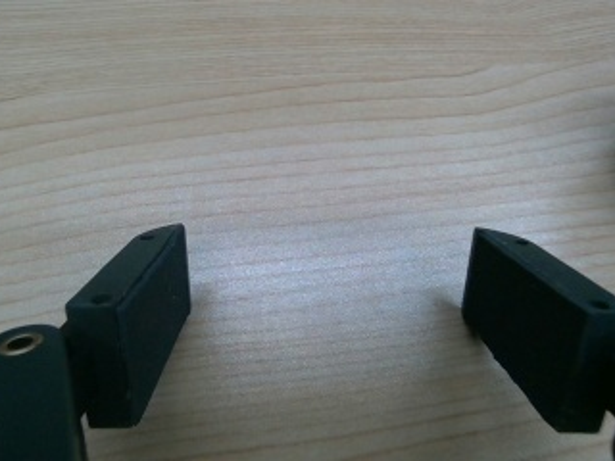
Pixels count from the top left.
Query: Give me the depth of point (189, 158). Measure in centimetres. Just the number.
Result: 12.9
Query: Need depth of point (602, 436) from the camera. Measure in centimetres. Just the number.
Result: 8.5
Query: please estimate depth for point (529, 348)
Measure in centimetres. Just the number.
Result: 7.6
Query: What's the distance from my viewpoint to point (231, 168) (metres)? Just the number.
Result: 0.128
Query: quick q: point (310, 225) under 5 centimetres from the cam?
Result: no
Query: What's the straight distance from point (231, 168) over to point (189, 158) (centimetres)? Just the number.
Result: 1.4
